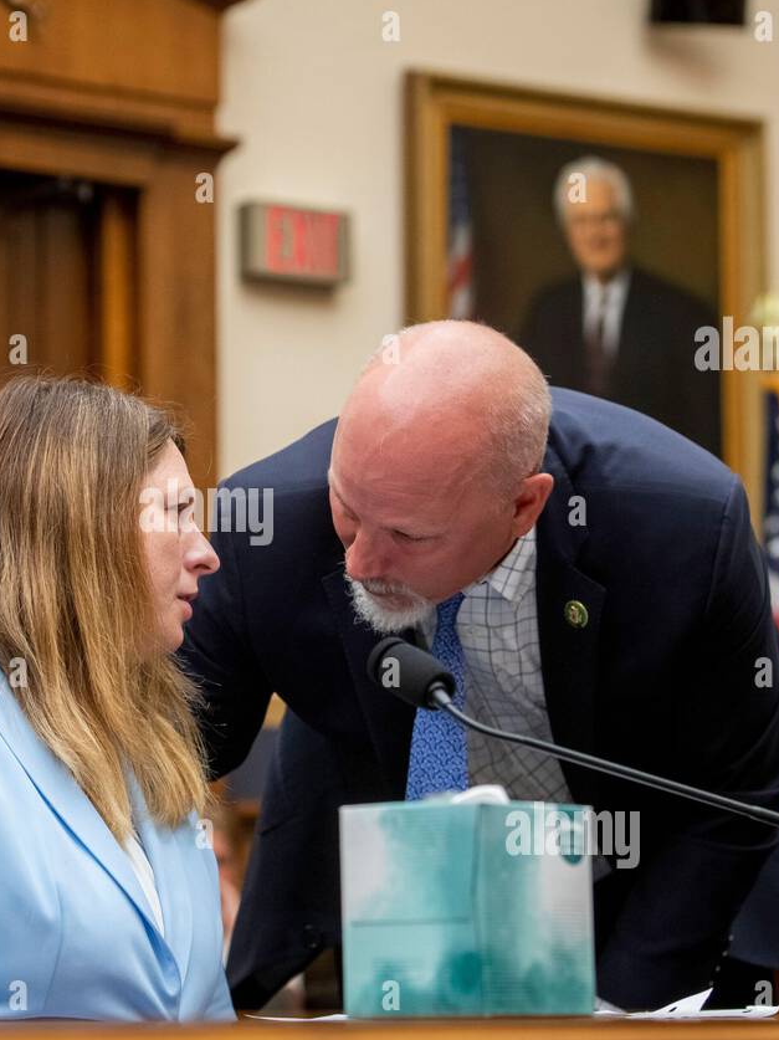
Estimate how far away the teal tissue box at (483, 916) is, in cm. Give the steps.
Edge pixels: (341, 902), (593, 902)
Actual size ≈ 19.4 cm
Apparent size = 593 − 341 = 252 px
Focal length ≈ 2160 px
Distance = focal length × actual size / apparent size = 2160 × 19.4 / 252 = 166.3 cm
